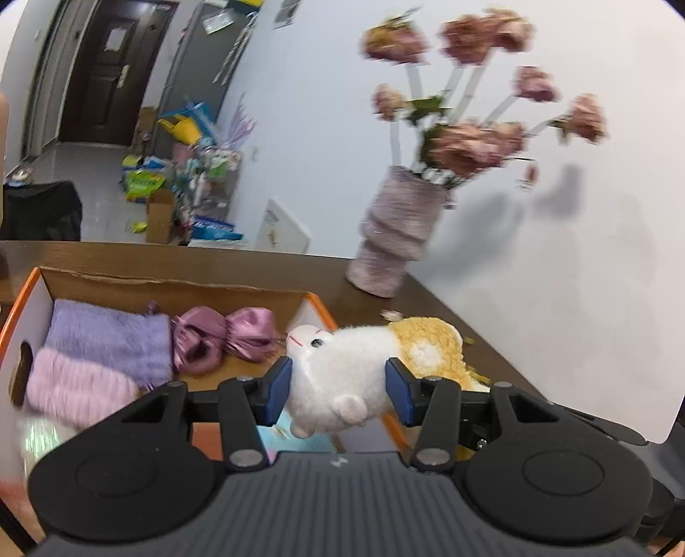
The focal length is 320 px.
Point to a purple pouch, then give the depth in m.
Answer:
(107,339), 0.240 m

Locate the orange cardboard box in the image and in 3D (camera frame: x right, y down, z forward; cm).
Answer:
(315,302), at (-3.1, 2.0, 38.0)

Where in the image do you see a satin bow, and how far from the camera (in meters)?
[227, 334], 0.325 meters

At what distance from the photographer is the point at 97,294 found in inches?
10.36

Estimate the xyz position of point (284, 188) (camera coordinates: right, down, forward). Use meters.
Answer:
(-0.263, -0.451, 1.414)

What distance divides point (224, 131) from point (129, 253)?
219.8cm

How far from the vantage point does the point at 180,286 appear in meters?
0.310

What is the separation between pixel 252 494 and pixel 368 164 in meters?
1.044

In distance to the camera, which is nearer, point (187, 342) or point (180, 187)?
point (187, 342)

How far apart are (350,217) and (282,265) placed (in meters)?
0.522

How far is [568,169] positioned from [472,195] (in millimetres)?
246

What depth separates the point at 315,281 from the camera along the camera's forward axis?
1.929 feet

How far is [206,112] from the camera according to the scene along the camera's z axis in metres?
2.143

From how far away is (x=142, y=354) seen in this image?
0.256 m

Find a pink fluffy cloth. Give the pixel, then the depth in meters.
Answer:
(77, 386), 0.180 meters

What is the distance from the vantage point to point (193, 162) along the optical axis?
194.0 cm

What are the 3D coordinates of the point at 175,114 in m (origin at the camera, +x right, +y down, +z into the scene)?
(-1.373, -1.427, 2.119)

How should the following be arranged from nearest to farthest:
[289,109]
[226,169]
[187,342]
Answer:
[187,342] < [289,109] < [226,169]

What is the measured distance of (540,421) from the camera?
0.073m

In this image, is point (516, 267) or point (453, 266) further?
point (453, 266)

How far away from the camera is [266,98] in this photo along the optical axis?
1.667 m
